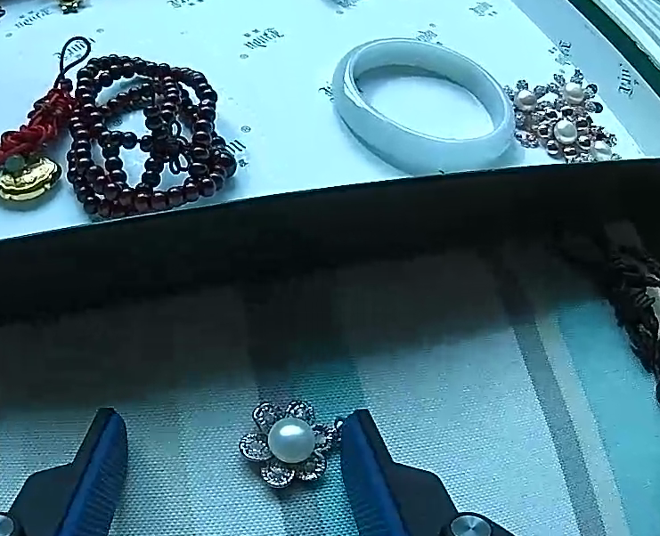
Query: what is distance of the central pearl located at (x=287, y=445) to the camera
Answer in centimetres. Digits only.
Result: 11.8
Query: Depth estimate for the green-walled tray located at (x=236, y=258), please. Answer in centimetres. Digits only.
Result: 13.4
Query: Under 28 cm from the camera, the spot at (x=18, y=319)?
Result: Yes.
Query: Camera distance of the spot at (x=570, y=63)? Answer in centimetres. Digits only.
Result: 24.5
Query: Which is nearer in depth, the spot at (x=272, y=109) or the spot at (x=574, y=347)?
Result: spot at (x=574, y=347)
